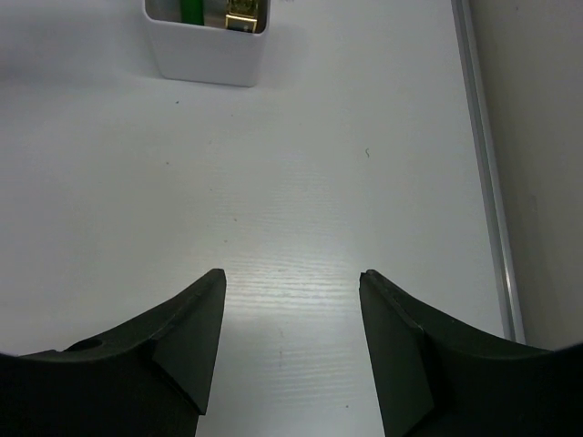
Query: please estimate depth for the box at pixel (205, 59)
Result: 30.4 centimeters
Query: How far does the camera sit from point (330, 418)?
Result: 28.7 centimeters
Query: Camera distance of the metal rail at pixel (487, 164)?
Result: 40.4 centimeters
Query: Check whether the distance from the camera to the black-gold lipstick at pixel (242, 15) is below 20 centimeters. Write 1 for yes and 0 for no.
Result: 0
Query: Can you tell how far point (270, 47) is from the camera?
Result: 36.0 centimeters
